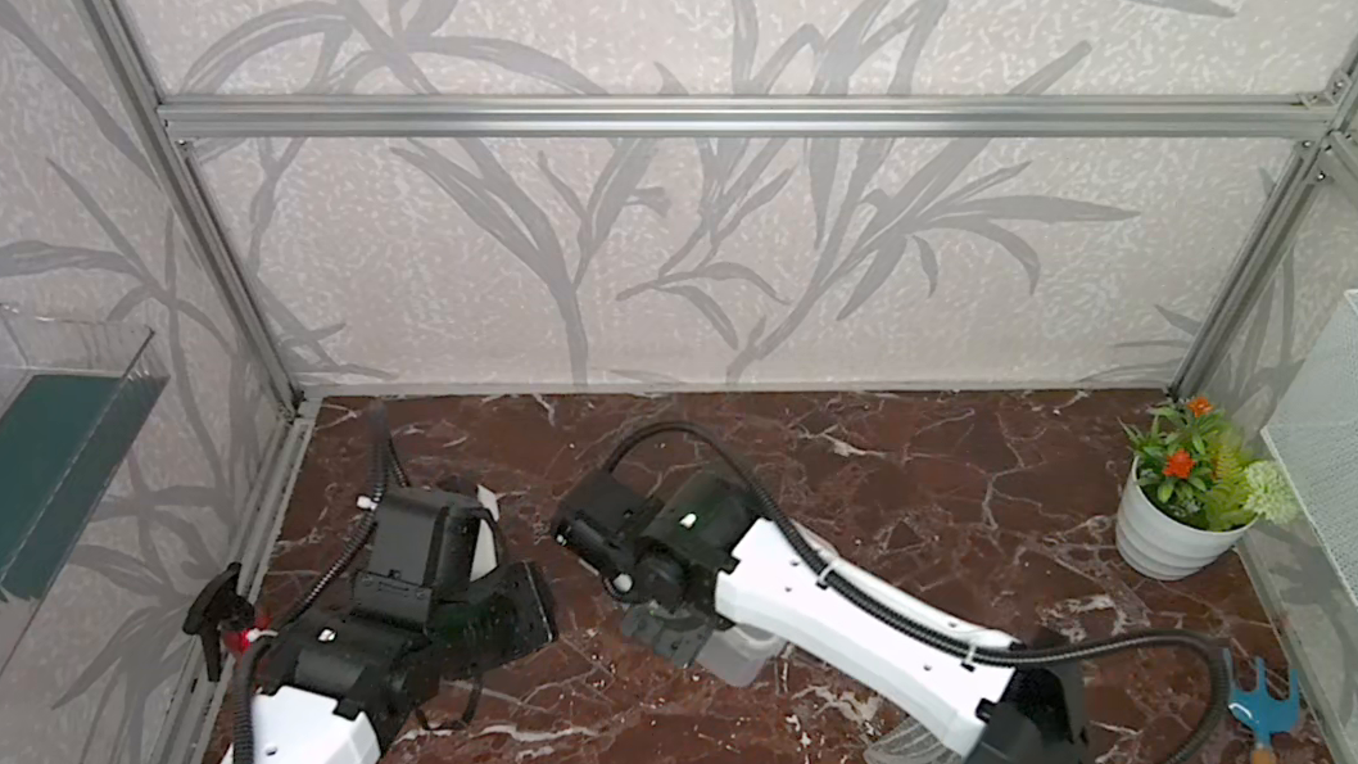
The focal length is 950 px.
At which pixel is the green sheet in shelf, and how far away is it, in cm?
(23, 512), 63.8 cm
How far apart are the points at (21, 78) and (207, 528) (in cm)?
49.1
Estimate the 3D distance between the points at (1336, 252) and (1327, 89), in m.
0.164
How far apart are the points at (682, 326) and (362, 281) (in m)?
0.391
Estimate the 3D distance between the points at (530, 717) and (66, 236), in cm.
61.7
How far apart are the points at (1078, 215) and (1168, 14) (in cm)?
22.4
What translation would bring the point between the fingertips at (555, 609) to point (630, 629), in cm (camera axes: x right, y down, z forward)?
6.6, 1.2, -2.9
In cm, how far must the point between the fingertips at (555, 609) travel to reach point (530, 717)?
20.7
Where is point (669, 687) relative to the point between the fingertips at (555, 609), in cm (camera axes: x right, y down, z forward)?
9.1, 10.5, 17.4
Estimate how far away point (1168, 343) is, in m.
1.218
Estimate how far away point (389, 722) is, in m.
0.542
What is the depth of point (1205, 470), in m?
0.941
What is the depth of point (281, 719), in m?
0.502
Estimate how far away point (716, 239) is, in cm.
110.1
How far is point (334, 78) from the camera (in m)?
0.946
